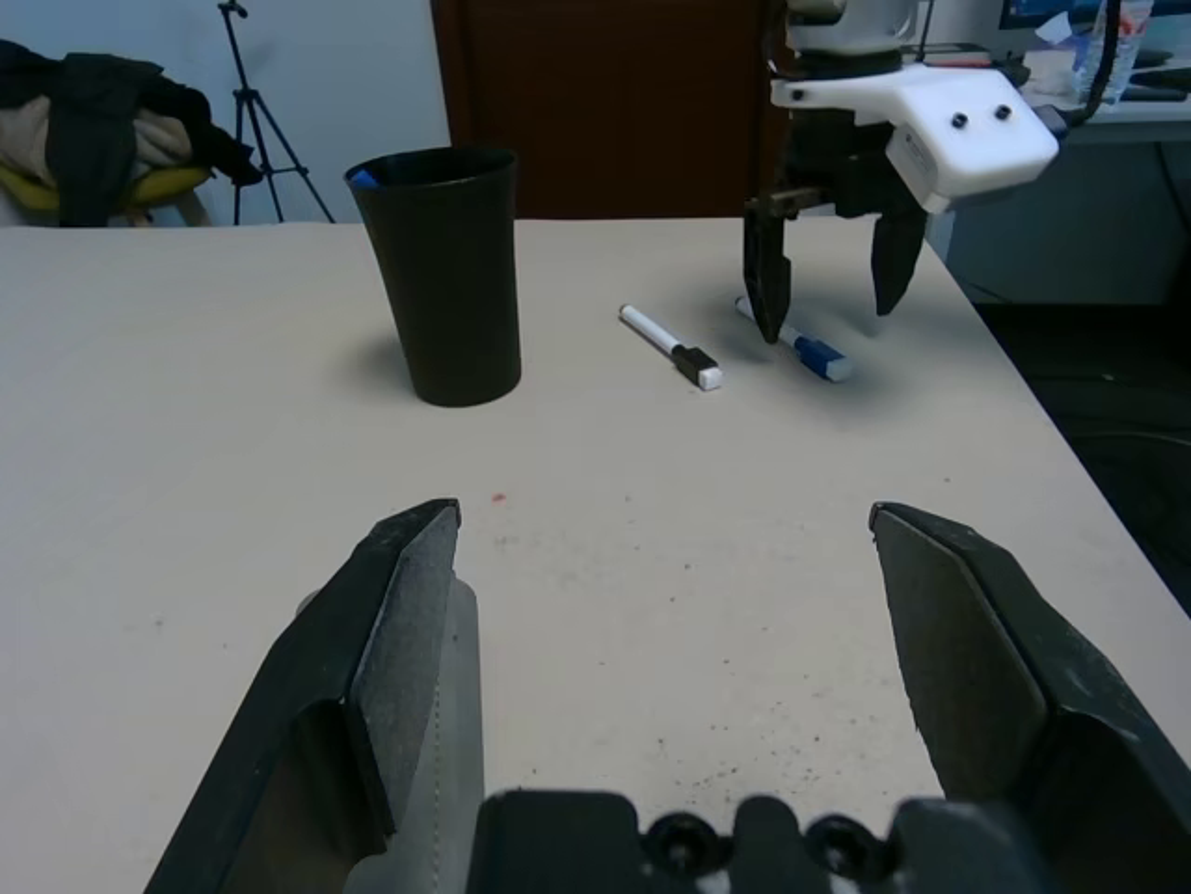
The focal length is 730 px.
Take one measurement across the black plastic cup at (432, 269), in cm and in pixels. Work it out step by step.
Actual size ≈ 13.1 cm
Endpoints: (429, 150), (436, 403)
Apparent size = √((436 − 429)² + (403 − 150)²) = 253 px
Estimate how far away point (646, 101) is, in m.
1.954
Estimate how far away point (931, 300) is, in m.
0.457
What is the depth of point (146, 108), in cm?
136.2
